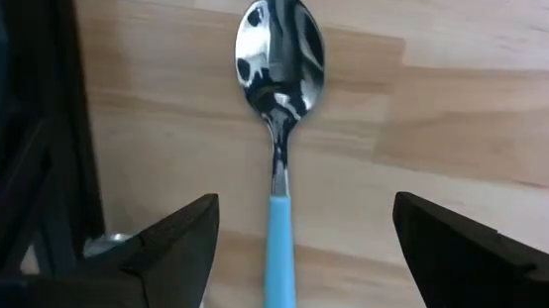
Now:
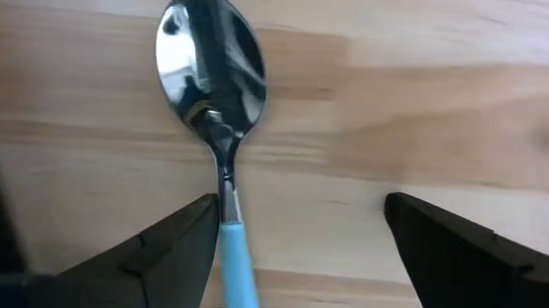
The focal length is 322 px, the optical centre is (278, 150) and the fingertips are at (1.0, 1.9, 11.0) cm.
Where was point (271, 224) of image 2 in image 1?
[316, 202]
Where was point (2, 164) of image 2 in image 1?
[96, 131]
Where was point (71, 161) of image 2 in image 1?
[153, 133]
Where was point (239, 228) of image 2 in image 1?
[286, 201]
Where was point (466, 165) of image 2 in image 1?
[503, 164]
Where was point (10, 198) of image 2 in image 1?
[98, 160]
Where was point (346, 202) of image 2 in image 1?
[387, 188]
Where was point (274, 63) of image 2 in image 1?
[335, 58]
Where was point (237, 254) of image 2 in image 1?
[281, 227]
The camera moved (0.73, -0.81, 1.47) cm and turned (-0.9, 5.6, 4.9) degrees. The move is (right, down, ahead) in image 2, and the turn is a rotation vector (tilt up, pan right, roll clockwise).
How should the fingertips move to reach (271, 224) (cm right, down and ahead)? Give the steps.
Same point in image 1: (316, 202)
Lens distortion: small
With the camera's turn undone = (316, 202) rotated by (0.9, -5.6, -4.9) degrees = (288, 194)
Shift in y = 194 − 224 = -30 px
Pixels from centre = 194 − 150 = 44 px
Depth = (focal length × move down − pixels from centre × move ahead) / shift = (322 × (-0.81) − 44 × 1.47) / (-30) = (-260.82 − 64.68) / (-30) = -325.5 / (-30) = 10.8 cm
Right of the camera = (x − centre x) × depth / focal length = (271 − 278) × 10.8 / 322 = -0.2 cm
Down from the camera = (y − centre y) × depth / focal length = (224 − 150) × 10.8 / 322 = 2.5 cm
Offset = (right, down, depth) − fingertips = (-0.2, 2.5, 10.8) − (1.0, 1.9, 11.0) = (-1.2, 0.6, -0.2) cm
Would the fingertips close on that exact spot? yes
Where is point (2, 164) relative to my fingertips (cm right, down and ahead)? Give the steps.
Same point in image 1: (96, 131)
Lens distortion: small
With the camera's turn undone = (96, 131) rotated by (0.9, -5.6, -4.9) degrees = (51, 143)
Shift in x = 51 − 2 = 49 px
Pixels from centre = 51 − 278 = -227 px
Depth = (focal length × move right − pixels from centre × move ahead) / shift = (322 × 0.73 − (-227) × 1.47) / 49 = (235.06 − (-333.69)) / 49 = 568.75 / 49 = 11.6 cm
Right of the camera ≈ -10.1 cm
Down from the camera ≈ 0.5 cm
Offset = (right, down, depth) − fingertips = (-10.1, 0.5, 11.6) − (1.0, 1.9, 11.0) = (-11.1, -1.4, 0.6) cm
Would the fingertips close on that exact spot? no
